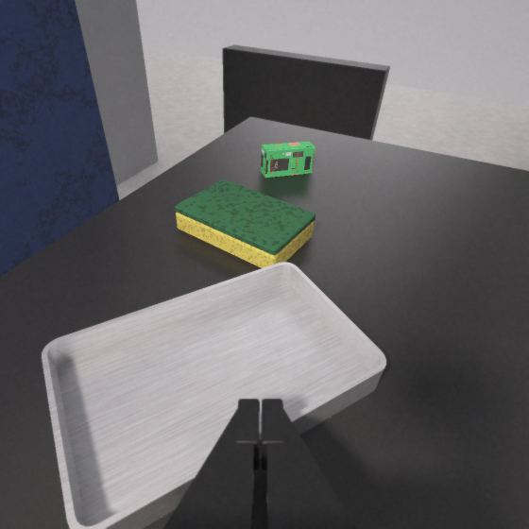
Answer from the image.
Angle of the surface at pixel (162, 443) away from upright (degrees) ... 90
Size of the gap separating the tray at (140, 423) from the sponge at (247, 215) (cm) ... 1
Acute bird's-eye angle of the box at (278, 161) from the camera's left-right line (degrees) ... 18
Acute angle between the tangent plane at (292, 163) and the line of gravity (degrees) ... 0
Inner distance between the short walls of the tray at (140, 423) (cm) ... 16
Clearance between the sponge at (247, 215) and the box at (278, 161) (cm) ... 7
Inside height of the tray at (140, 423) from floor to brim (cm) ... 2
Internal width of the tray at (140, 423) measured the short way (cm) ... 10
